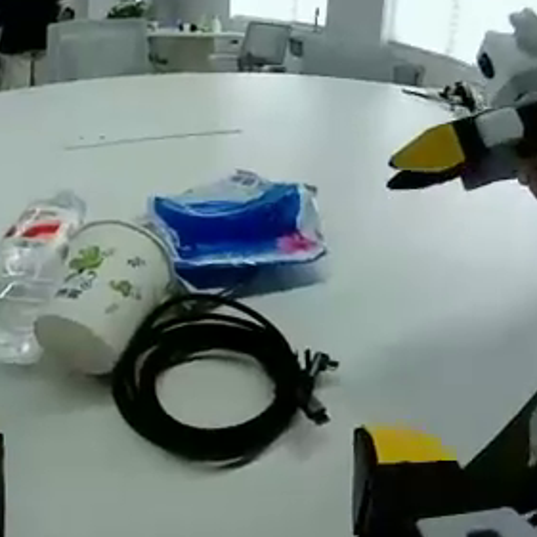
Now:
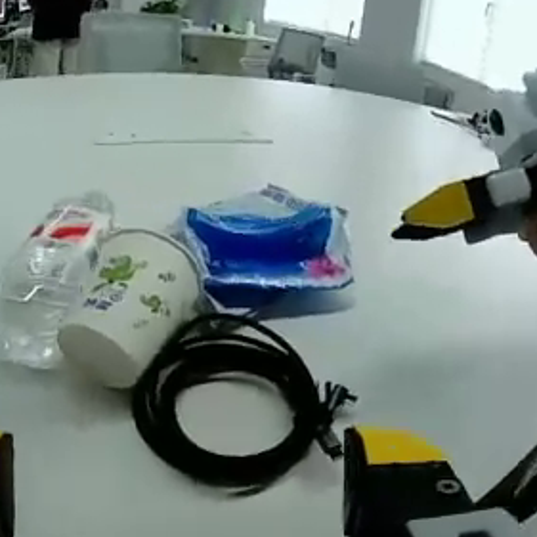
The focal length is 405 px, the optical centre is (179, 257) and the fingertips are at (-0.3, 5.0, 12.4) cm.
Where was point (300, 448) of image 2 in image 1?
[285, 418]
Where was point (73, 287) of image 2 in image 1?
[48, 283]
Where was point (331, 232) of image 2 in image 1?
[300, 208]
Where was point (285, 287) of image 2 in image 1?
[257, 264]
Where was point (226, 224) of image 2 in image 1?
[194, 210]
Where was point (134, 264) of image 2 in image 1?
[102, 252]
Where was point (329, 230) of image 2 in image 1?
[298, 206]
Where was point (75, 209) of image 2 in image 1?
[46, 209]
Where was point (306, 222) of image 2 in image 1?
[274, 200]
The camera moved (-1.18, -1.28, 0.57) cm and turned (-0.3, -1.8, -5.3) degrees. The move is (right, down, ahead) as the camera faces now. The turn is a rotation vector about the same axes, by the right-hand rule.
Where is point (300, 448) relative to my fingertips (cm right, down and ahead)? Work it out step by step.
Same point in image 1: (285, 418)
Lens distortion: too large to triangulate
Depth by eye ≈ 19.9 cm
Right of the camera ≈ 6.7 cm
Down from the camera ≈ 10.5 cm
Offset = (right, down, depth) - fingertips = (6.7, 10.5, 19.9) - (-0.3, 5.0, 12.4) = (7.0, 5.5, 7.5) cm
Between the fingers? no
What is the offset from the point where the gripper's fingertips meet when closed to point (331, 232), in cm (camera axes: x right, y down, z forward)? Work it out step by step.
Same point in image 1: (300, 208)
Lens distortion: small
Corrected for the turn = (300, 208) rotated by (0.3, 1.8, 5.3) degrees = (318, 217)
Disparity in y = 217 - 232 = -15 px
Pixels from centre = 217 - 257 = -40 px
Depth = (focal length · move down - pixels from centre · move ahead) / disparity = (405 · (-1.28) - (-40) · 0.57) / (-15) = (-518.4 - (-22.8)) / (-15) = -495.6 / (-15) = 33.0 cm
Right of the camera ≈ 13.1 cm
Down from the camera ≈ -2.2 cm
Offset = (right, down, depth) - fingertips = (13.1, -2.2, 33.0) - (-0.3, 5.0, 12.4) = (13.4, -7.2, 20.6) cm
Between the fingers? no
